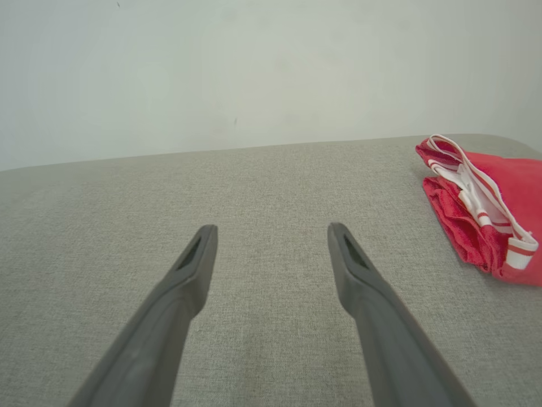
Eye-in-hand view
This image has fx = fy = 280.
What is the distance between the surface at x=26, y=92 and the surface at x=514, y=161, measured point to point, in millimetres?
939 mm

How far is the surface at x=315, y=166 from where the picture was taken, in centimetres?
36.9 cm

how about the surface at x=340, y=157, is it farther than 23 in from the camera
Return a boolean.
false

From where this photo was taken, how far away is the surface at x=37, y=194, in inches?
15.4 in

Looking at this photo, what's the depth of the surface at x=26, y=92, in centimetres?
66.2 cm

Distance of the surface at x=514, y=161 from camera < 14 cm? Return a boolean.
false

